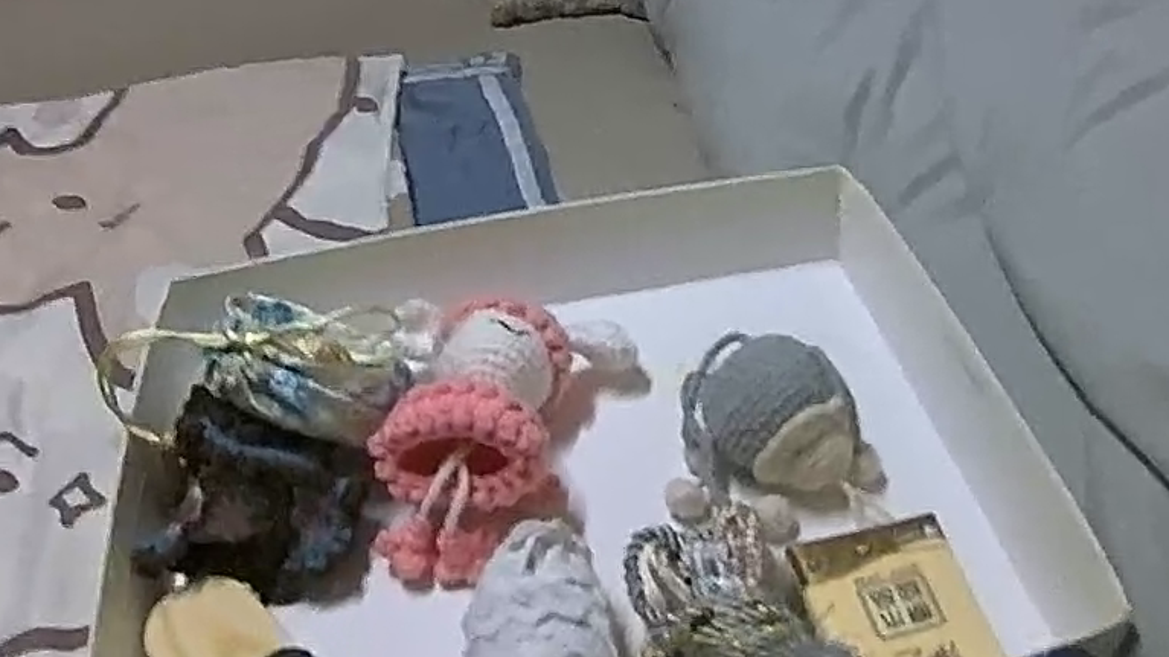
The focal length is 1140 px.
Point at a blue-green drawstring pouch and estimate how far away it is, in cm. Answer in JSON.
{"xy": [294, 360], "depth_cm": 38.3}
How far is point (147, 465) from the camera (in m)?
0.39
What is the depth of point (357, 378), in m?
0.39
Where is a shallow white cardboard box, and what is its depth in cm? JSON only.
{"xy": [988, 390], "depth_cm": 40.2}
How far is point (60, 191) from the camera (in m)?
0.62
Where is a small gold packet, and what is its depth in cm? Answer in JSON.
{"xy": [889, 596], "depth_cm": 35.3}
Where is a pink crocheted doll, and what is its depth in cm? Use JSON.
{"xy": [477, 444], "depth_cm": 38.7}
